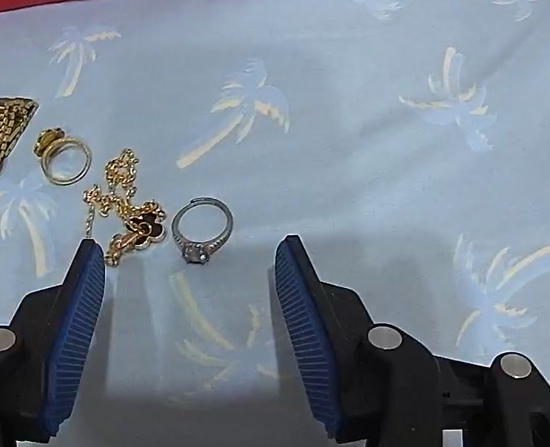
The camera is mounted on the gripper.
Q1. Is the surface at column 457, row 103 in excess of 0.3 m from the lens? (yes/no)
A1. no

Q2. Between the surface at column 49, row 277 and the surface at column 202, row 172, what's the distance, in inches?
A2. About 2.7 in.

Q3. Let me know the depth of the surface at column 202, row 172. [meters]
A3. The depth is 0.167 m.

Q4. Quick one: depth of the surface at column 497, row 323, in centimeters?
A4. It's about 13.1 cm away.

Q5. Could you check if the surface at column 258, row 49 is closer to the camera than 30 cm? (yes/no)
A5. yes

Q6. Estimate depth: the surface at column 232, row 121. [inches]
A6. I'd estimate 7.0 in.

